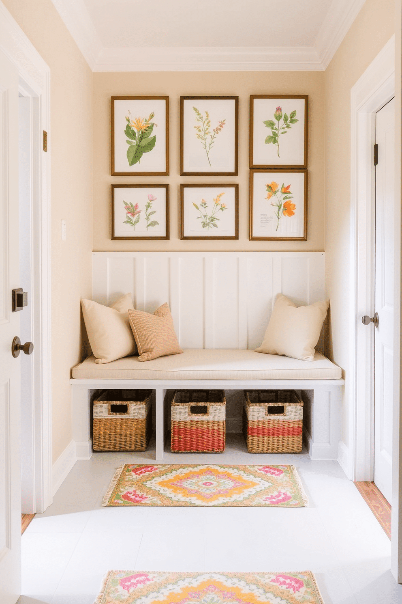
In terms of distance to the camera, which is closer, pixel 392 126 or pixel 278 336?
pixel 392 126

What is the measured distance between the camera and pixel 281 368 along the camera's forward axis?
9.80 feet

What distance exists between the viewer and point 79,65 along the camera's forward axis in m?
3.07

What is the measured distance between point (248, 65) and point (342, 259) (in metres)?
1.54

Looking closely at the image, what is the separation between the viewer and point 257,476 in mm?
2742

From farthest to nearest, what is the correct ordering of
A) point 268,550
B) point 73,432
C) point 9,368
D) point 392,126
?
1. point 73,432
2. point 392,126
3. point 268,550
4. point 9,368

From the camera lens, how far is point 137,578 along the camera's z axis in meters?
1.84

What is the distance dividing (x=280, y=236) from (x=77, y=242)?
1.41 metres

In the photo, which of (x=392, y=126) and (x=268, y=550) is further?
(x=392, y=126)

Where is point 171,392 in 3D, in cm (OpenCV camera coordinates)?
(-21, 66, 359)

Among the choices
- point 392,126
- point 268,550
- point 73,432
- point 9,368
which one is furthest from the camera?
point 73,432

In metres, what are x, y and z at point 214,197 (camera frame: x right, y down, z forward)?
(0.09, -0.75, 3.50)

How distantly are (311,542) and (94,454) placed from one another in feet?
4.88

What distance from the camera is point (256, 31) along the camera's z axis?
3109 mm

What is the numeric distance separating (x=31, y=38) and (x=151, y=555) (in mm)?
2270

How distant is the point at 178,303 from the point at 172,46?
1749 mm

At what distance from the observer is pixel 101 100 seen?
3.49 metres

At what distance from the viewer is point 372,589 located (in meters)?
1.80

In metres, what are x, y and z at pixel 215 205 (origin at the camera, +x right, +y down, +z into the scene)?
(0.11, -0.69, 3.51)

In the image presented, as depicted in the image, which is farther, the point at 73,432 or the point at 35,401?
the point at 73,432

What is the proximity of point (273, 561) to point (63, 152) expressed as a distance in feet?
7.47

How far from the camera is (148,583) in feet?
5.96

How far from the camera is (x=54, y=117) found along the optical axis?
2551mm
